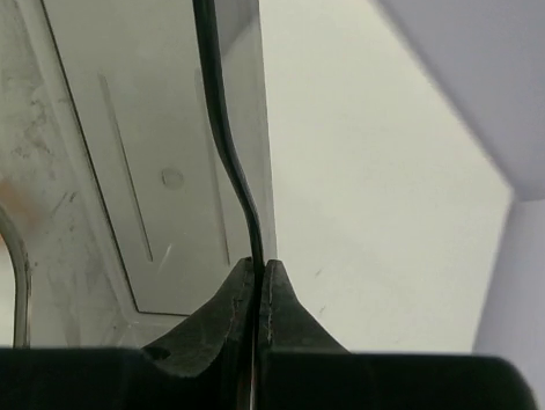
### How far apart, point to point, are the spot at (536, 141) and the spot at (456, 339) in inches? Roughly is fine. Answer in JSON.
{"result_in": 11}

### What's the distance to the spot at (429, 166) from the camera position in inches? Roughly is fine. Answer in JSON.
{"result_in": 21}

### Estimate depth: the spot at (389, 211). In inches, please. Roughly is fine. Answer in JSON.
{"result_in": 19}

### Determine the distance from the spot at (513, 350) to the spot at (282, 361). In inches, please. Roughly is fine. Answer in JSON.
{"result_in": 26}

